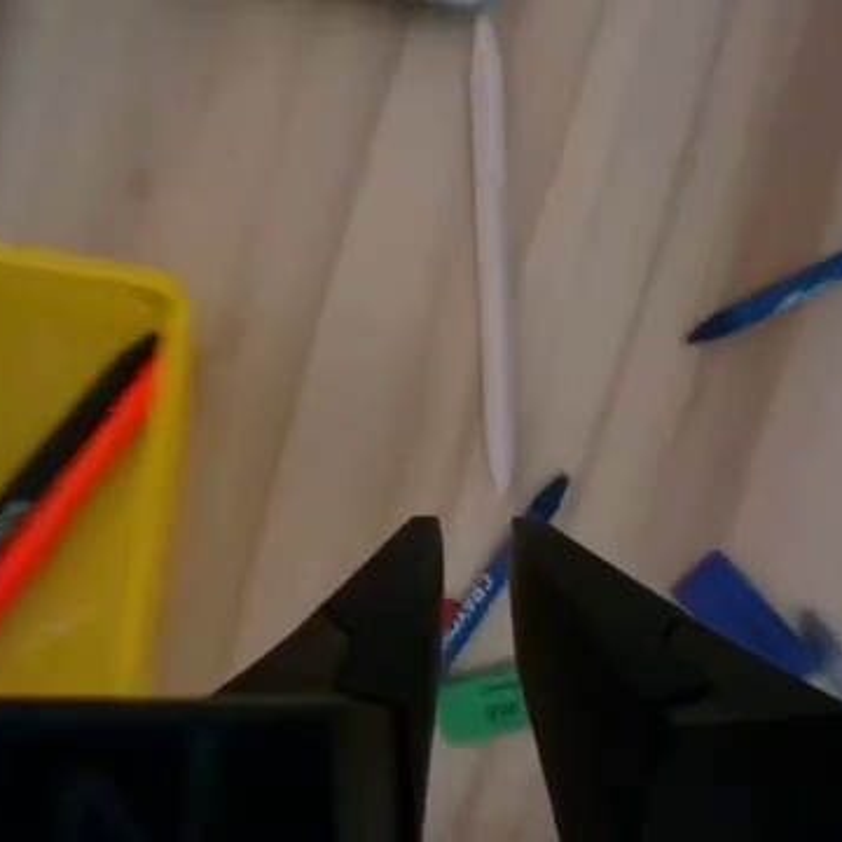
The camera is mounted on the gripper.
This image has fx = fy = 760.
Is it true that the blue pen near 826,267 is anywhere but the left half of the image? Yes
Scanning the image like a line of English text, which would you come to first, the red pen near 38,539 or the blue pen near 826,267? The red pen
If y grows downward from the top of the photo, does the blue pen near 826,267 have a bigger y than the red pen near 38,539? No
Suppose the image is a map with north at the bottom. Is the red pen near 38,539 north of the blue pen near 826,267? Yes
